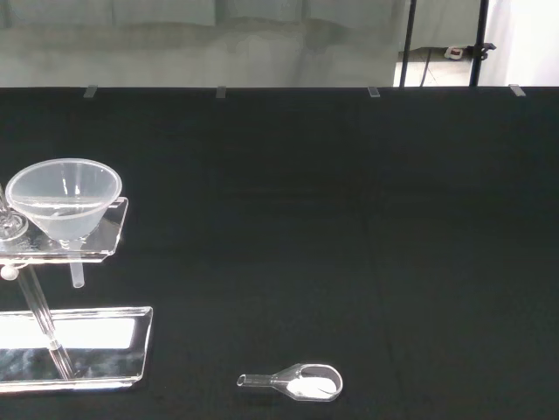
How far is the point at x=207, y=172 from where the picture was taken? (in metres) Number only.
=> 0.833
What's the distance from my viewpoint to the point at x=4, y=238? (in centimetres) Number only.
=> 45.2
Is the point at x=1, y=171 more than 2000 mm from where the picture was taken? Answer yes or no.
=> no
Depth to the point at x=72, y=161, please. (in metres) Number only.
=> 0.471
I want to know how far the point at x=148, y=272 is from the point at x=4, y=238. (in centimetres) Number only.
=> 23.3
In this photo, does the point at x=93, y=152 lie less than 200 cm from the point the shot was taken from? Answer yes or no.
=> yes
